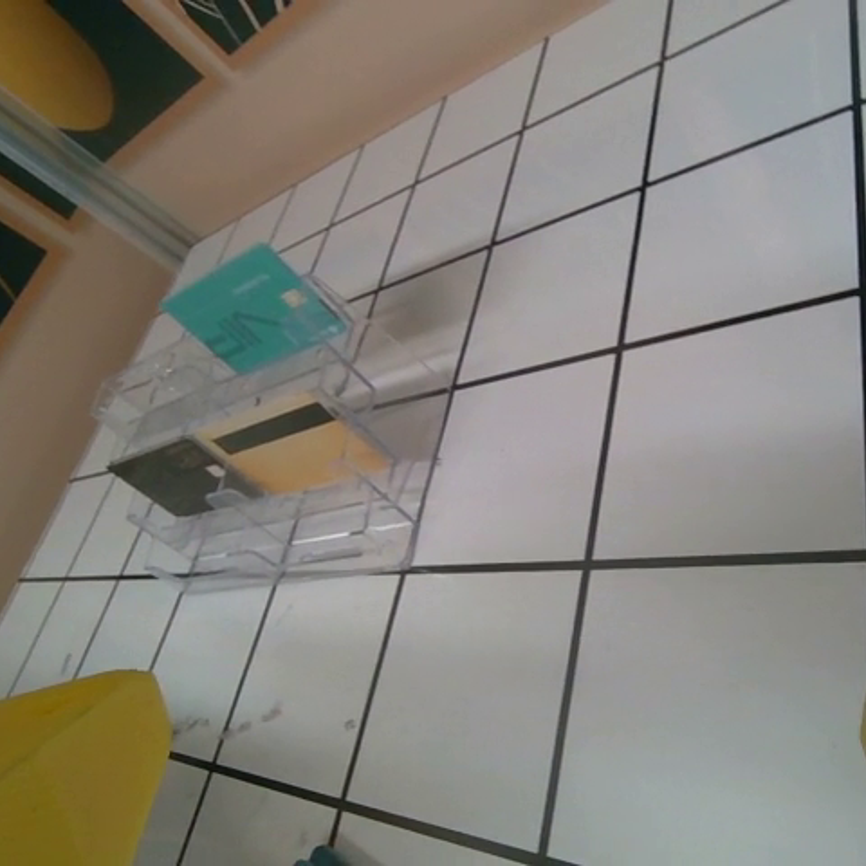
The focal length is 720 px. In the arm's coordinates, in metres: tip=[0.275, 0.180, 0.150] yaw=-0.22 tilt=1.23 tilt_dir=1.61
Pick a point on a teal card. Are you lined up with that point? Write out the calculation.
Teal card: at (255, 311)
Going straight down, the gripper lands at: (841, 847)
Error right in the image ≈ -0.167 m
Error up in the image ≈ 0.226 m
Image right, in the arm's axes = (cos(yaw), sin(yaw)) = (cos(-0.22), sin(-0.22)) = (0.976, -0.218)
Image up, in the arm's axes = (-sin(yaw), cos(yaw)) = (0.218, 0.976)
Move = error right × image right + error up × image up = -0.167 × (0.976, -0.218) + 0.226 × (0.218, 0.976) = (-0.114, 0.257) m
Target = tip + move = (0.275, 0.180) + (-0.114, 0.257) = (0.161, 0.437) m
Distance to move = √((-0.114)² + 0.257²) = 0.281 m
Lined up (within 0.02 m)? 0.281 ≥ 0.02, so no
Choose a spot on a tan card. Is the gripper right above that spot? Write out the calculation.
Tan card: at (291, 451)
Going straight down, the gripper lands at: (841, 847)
Error right in the image ≈ -0.186 m
Error up in the image ≈ 0.181 m
Image right, in the arm's axes = (cos(yaw), sin(yaw)) = (cos(-0.22), sin(-0.22)) = (0.976, -0.218)
Image up, in the arm's axes = (-sin(yaw), cos(yaw)) = (0.218, 0.976)
Move = error right × image right + error up × image up = -0.186 × (0.976, -0.218) + 0.181 × (0.218, 0.976) = (-0.142, 0.217) m
Target = tip + move = (0.275, 0.180) + (-0.142, 0.217) = (0.133, 0.397) m
Distance to move = √((-0.142)² + 0.217²) = 0.259 m
Lined up (within 0.02 m)? 0.259 ≥ 0.02, so no
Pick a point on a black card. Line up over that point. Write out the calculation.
Black card: at (165, 473)
Going straight down, the gripper lands at: (841, 847)
Error right in the image ≈ -0.285 m
Error up in the image ≈ 0.205 m
Image right, in the arm's axes = (cos(yaw), sin(yaw)) = (cos(-0.22), sin(-0.22)) = (0.976, -0.218)
Image up, in the arm's axes = (-sin(yaw), cos(yaw)) = (0.218, 0.976)
Move = error right × image right + error up × image up = -0.285 × (0.976, -0.218) + 0.205 × (0.218, 0.976) = (-0.233, 0.262) m
Target = tip + move = (0.275, 0.180) + (-0.233, 0.262) = (0.042, 0.442) m
Distance to move = √((-0.233)² + 0.262²) = 0.351 m
Already lined up (within 0.02 m)? 0.351 ≥ 0.02, so no
